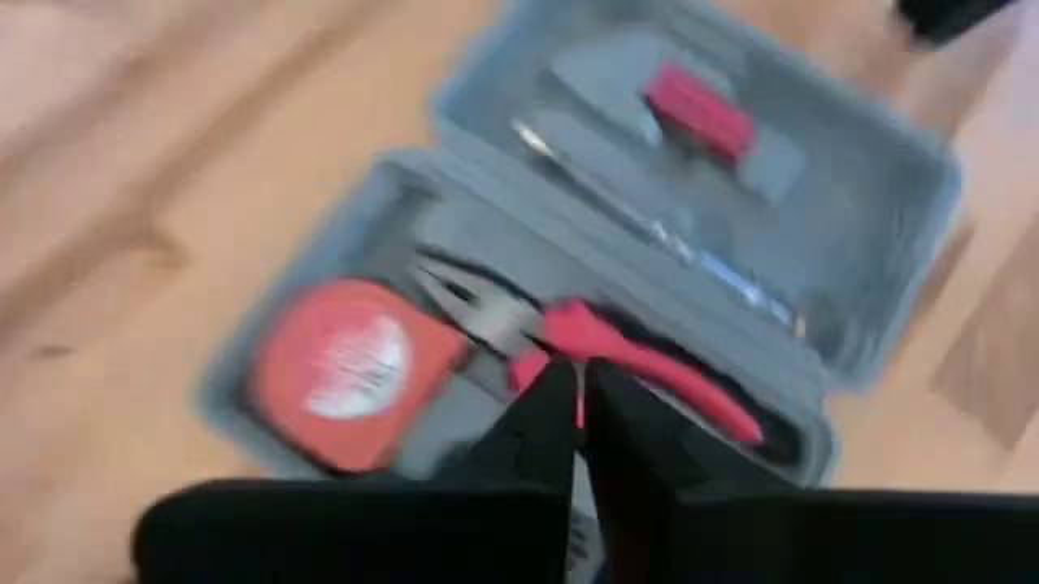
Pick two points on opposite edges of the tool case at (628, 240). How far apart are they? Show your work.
Real span: about 27.2 cm
Opposite edges: (315, 235), (940, 245)
Span in the image = sqrt((940 - 315)^2 + (245 - 235)^2) = 625 px
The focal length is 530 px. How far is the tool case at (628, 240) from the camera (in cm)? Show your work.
Distance = focal length * real span / span in the image = 530 * 27.2 / 625 = 23.1 cm
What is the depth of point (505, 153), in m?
0.223
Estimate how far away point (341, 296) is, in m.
0.187
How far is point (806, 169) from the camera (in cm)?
23.1
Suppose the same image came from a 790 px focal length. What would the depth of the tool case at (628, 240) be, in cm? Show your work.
Distance = focal length * real span / span in the image = 790 * 27.2 / 625 = 34.4 cm
